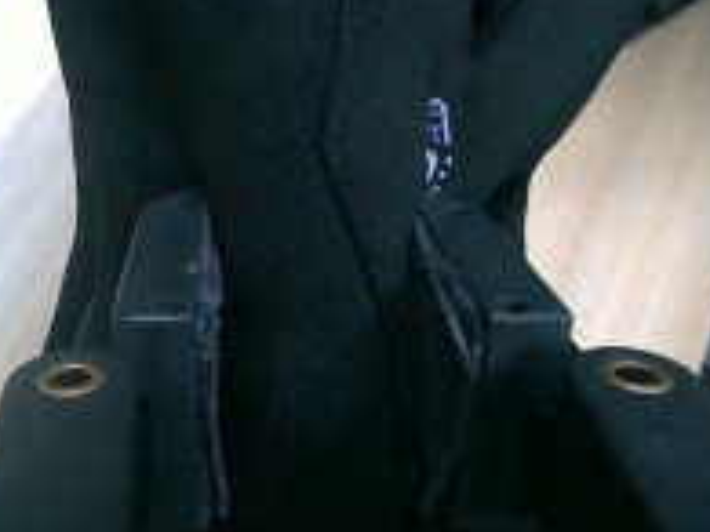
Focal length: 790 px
Q1. What depth would a depth sensor at the camera report for pixel (41, 16)?
A1. 250 millimetres.

Q2. I'd like the distance from the camera to the glove near (300, 111).
A2. 96 millimetres.

Q3. Estimate the distance between the camera and pixel (689, 27).
A3. 346 millimetres.

Q4. distance from the glove near (300, 111) to pixel (500, 260)?
A4. 29 millimetres.

Q5. Give me the depth of pixel (500, 260).
A5. 93 millimetres.

Q6. How far from the camera would you say pixel (318, 395) is?
A6. 96 millimetres.

Q7. How much extra depth does pixel (111, 92) have over pixel (522, 318)?
A7. 20 millimetres.

Q8. Depth estimate for pixel (456, 409), please.
A8. 90 millimetres.

